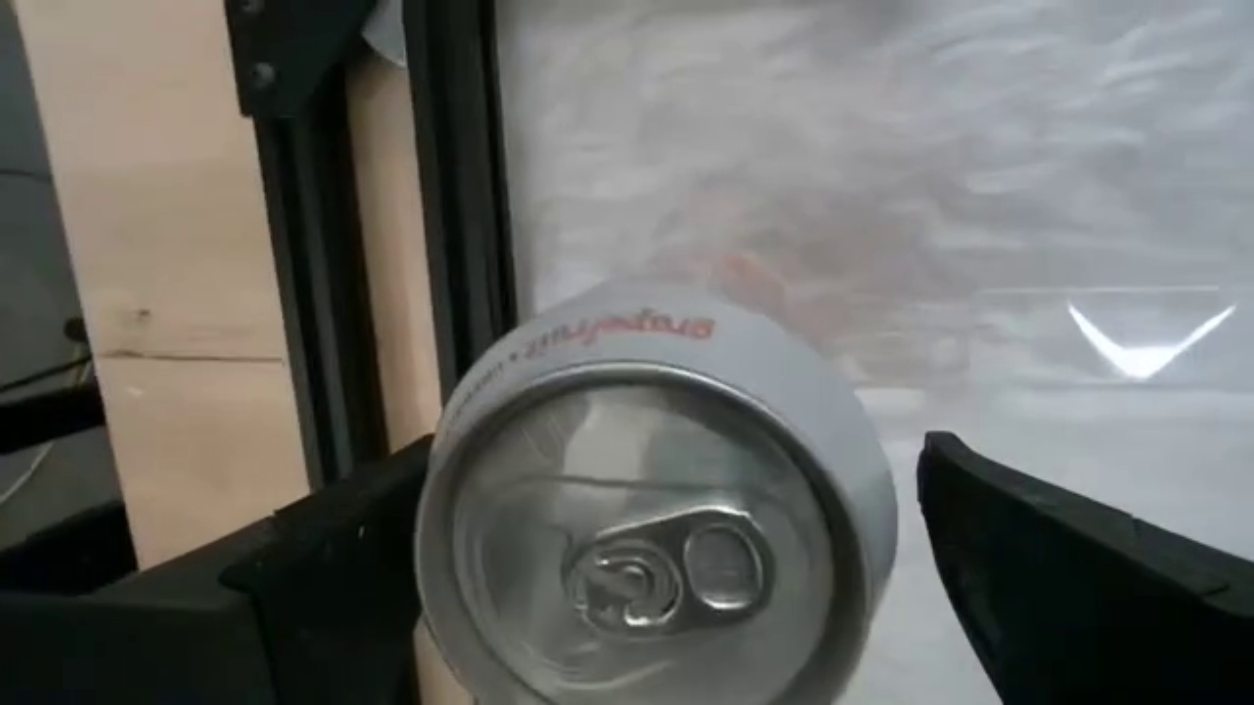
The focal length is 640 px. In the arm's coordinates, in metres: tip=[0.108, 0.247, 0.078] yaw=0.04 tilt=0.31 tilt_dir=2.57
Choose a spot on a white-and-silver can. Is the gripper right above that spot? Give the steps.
White-and-silver can: pixel (659, 508)
Spot straight below the gripper: (690, 468)
Gap right in the image ≈ 0.001 m
Gap up in the image ≈ 0.006 m, ignoring height (the point only appears below the landing spot because of the viewpoint)
Image right, in the arm's axes = (cos(yaw), sin(yaw)) = (cos(0.04), sin(0.04)) = (0.999, 0.040)
Image up, in the arm's axes = (-sin(yaw), cos(yaw)) = (-0.040, 0.999)
Move = gap right × image right + gap up × image up = 0.001 × (0.999, 0.040) + 0.006 × (-0.040, 0.999) = (0.001, 0.006) m
Target = tip + move = (0.108, 0.247) + (0.001, 0.006) = (0.109, 0.253) m
Distance to move = √(0.001² + 0.006²) = 0.006 m
Lined up (within 0.02 m)? 0.006 < 0.02, so yes
